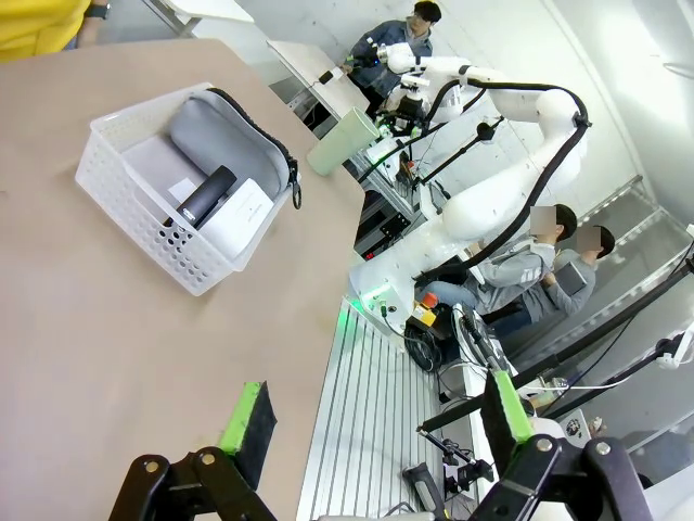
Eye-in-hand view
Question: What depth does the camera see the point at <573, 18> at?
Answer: 183.3 cm

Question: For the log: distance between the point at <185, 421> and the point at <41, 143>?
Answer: 33.7 cm

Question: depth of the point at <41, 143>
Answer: 31.3 cm

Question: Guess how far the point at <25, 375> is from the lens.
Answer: 21.2 cm

